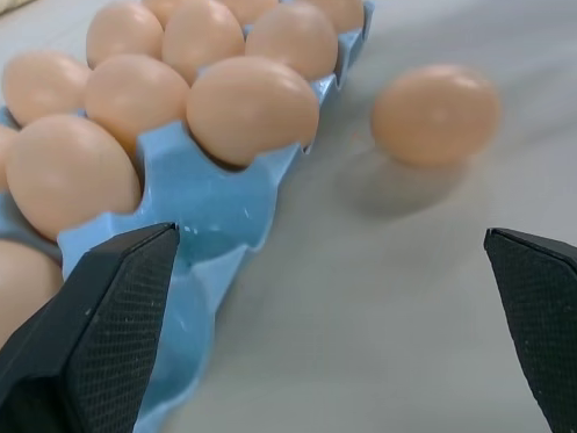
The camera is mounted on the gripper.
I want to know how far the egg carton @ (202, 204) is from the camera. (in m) Its depth is about 0.165m.
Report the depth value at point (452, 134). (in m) 0.169m, roughly.
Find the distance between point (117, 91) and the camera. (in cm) The depth is 17.1cm.
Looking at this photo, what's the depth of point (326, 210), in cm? Approximately 18.3cm.
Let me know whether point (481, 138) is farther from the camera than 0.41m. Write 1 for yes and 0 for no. 0
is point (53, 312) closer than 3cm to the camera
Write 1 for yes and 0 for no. 0
